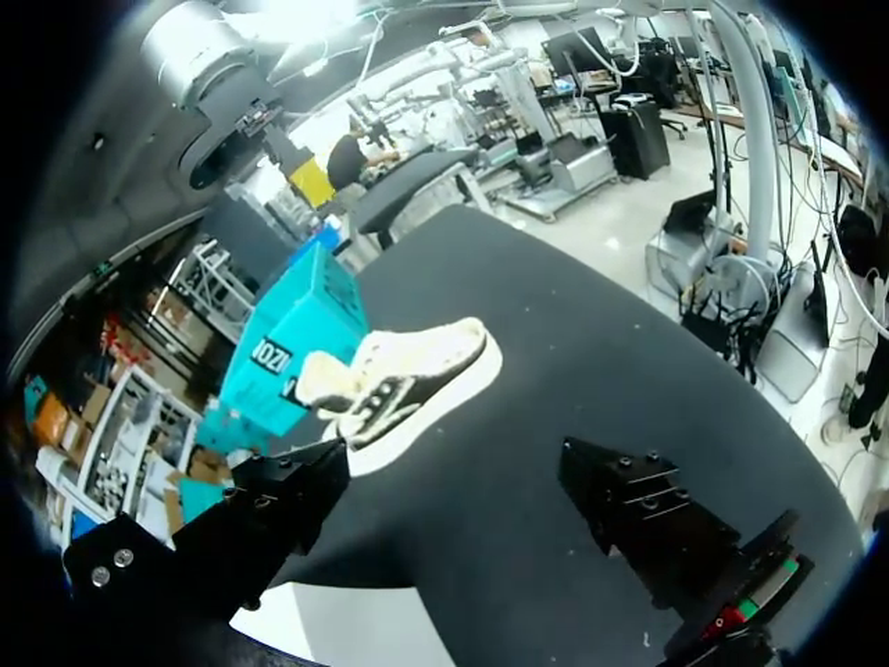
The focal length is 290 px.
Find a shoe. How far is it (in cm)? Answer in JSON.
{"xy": [406, 381], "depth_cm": 28.4}
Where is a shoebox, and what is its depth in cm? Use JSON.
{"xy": [310, 311], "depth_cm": 42.0}
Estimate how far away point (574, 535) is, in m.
0.187
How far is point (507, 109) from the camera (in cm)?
269.8
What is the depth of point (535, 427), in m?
0.271
